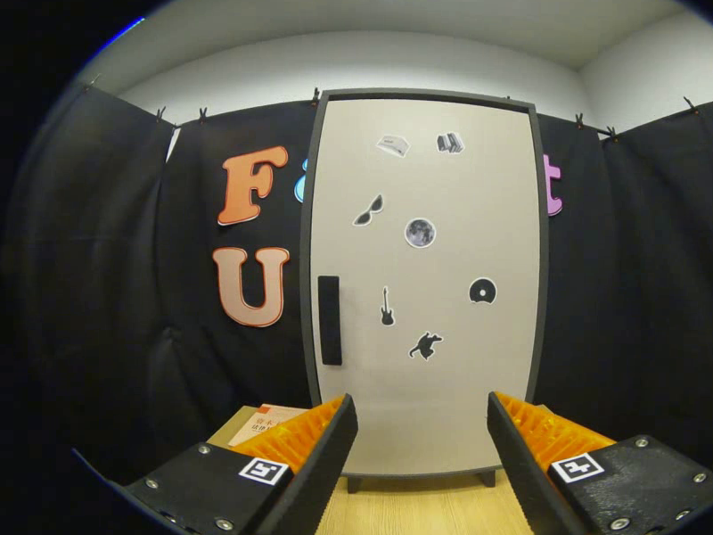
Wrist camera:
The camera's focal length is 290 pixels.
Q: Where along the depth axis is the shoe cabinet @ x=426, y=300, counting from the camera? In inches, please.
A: 16.2 inches
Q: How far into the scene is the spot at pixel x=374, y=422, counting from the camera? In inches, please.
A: 16.6 inches
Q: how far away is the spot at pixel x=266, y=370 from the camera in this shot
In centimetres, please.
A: 104.4 centimetres
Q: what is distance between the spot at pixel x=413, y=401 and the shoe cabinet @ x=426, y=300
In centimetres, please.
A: 18.9 centimetres
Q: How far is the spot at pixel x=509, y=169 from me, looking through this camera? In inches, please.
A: 15.2 inches
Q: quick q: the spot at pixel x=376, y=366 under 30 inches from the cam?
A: yes
